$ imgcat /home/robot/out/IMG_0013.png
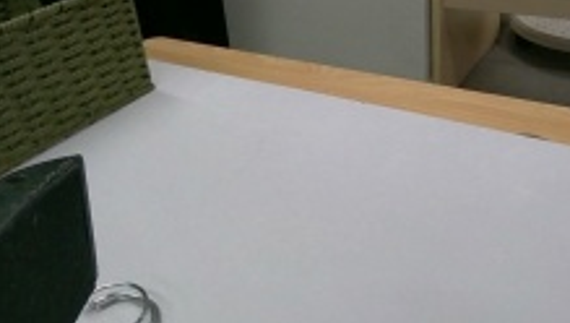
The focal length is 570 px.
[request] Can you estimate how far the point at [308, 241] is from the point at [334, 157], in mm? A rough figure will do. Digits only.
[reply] 98
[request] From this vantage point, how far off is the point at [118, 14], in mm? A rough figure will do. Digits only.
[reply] 550
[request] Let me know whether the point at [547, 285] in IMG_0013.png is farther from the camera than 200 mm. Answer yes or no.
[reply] Yes.
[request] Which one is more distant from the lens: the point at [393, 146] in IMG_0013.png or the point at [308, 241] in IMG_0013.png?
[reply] point at [393, 146] in IMG_0013.png
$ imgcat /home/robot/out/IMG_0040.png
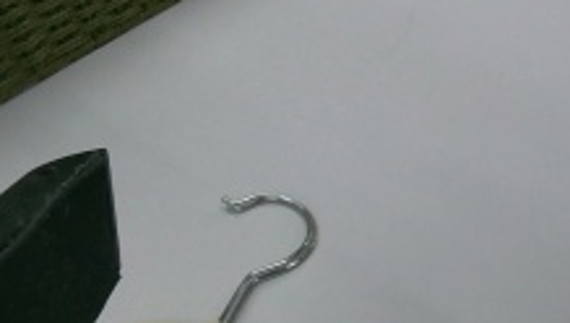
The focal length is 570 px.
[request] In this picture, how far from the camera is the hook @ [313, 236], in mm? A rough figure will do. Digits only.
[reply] 274
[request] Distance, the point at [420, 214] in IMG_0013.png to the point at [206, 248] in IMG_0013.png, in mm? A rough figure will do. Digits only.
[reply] 145
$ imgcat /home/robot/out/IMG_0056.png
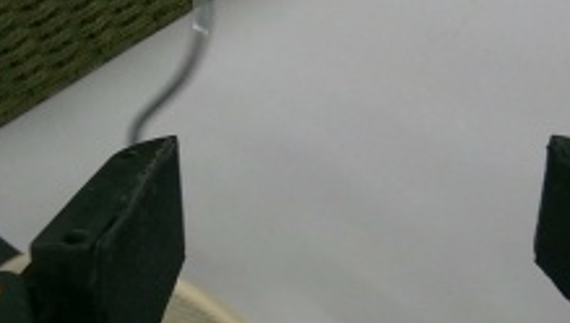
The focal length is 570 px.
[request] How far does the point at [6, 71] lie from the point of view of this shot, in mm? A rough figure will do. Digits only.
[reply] 364
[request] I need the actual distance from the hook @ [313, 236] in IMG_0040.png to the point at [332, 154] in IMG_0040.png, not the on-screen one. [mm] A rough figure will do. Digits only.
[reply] 57
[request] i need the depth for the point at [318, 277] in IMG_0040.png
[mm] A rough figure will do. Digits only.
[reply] 258
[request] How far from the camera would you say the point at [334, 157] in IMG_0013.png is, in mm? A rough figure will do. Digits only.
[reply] 454
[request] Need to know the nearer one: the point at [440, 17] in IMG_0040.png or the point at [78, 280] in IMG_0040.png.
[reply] point at [78, 280] in IMG_0040.png
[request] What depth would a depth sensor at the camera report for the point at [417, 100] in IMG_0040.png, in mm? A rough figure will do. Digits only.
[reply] 333
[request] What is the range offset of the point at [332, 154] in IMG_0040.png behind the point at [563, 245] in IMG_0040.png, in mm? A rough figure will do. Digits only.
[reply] 65
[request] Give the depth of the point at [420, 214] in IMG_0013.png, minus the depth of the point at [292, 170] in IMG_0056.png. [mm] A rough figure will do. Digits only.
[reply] 77
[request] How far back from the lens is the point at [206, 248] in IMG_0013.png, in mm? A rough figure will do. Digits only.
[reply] 385
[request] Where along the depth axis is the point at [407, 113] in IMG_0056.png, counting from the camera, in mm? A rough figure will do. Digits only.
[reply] 319
